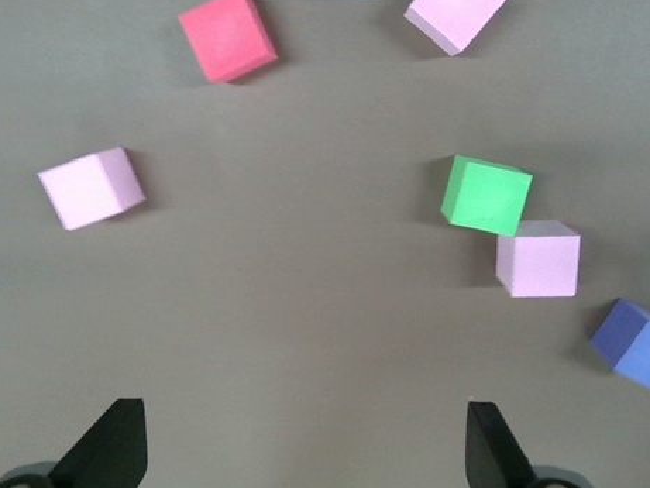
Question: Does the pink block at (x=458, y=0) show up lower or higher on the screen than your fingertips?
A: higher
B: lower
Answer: A

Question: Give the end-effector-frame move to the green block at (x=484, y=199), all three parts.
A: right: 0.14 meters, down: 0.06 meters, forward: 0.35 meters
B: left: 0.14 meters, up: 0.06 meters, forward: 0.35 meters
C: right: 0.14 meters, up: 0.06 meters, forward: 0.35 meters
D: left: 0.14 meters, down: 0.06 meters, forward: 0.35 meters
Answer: C

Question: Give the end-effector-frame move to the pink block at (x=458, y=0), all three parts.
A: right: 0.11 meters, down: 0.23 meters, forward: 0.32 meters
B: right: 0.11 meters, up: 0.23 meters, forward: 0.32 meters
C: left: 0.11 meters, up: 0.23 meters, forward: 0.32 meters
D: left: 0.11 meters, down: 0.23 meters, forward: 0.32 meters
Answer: B

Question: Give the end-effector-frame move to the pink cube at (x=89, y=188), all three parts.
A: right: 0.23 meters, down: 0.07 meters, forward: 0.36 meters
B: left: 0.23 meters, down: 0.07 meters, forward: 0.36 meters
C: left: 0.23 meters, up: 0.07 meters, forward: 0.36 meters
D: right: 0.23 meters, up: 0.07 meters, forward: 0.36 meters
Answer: C

